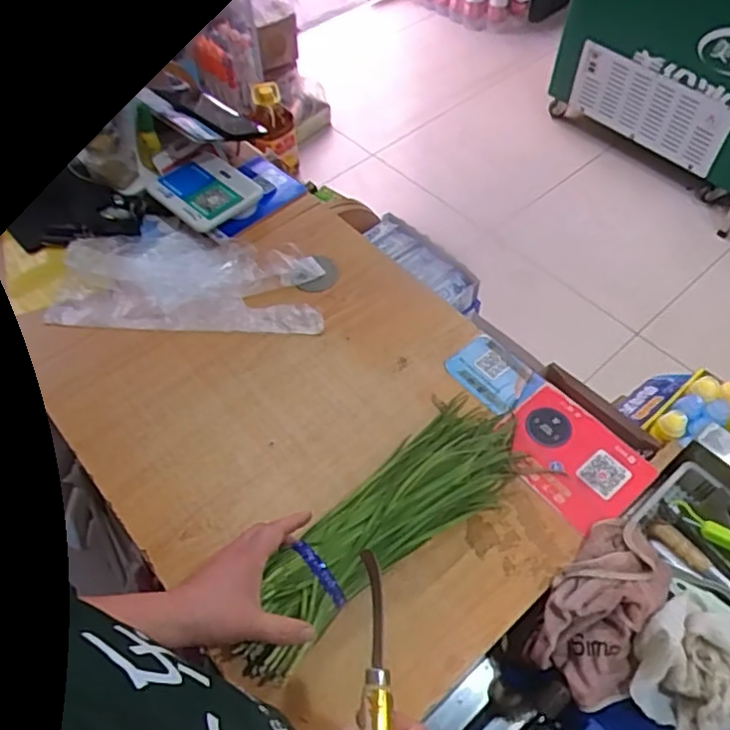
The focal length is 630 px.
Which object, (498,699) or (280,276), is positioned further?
(280,276)

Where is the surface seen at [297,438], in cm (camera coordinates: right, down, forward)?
(-7.8, 8.5, 73.0)

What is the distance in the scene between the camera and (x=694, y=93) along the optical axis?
2.074 m

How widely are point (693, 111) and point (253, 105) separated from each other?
1.482 m

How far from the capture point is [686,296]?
1.978 meters

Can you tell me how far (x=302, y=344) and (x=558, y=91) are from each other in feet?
7.247

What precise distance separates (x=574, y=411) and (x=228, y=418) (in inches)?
16.04

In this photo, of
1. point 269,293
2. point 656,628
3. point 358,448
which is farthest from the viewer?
point 269,293

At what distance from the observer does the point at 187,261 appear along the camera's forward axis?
881 mm

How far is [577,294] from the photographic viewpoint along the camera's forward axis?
209.9 cm

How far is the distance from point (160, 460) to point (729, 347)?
1691 millimetres

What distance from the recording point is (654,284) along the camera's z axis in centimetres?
204.4

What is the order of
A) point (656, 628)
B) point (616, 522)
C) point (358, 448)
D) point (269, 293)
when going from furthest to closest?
1. point (269, 293)
2. point (358, 448)
3. point (616, 522)
4. point (656, 628)

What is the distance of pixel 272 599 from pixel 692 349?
65.89 inches

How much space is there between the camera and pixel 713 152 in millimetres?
2157

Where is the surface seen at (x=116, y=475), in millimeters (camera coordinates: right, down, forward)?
(-277, 124, 701)

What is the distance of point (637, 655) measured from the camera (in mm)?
599

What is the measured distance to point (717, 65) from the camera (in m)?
1.965

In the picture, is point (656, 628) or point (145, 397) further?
point (145, 397)

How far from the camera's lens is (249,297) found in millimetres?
842

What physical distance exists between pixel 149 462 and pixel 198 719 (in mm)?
420

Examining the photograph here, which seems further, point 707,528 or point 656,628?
point 707,528

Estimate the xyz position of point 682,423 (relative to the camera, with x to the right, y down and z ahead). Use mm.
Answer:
(445, 81, 879)
